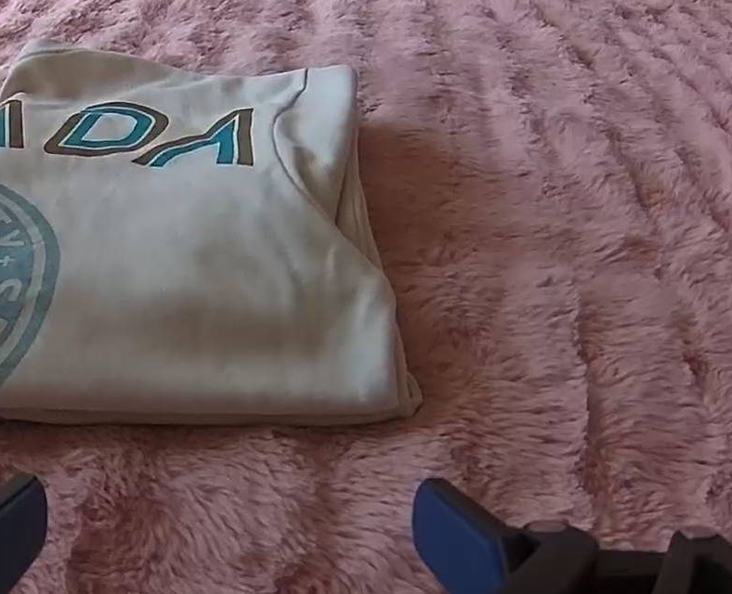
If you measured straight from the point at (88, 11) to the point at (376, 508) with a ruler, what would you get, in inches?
22.3 in.
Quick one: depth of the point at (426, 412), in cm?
30.5 cm.
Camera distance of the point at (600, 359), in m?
0.337 m.
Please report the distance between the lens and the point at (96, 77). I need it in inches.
18.4 in.
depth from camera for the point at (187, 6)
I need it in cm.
61.9 cm.
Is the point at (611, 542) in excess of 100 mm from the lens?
Yep.
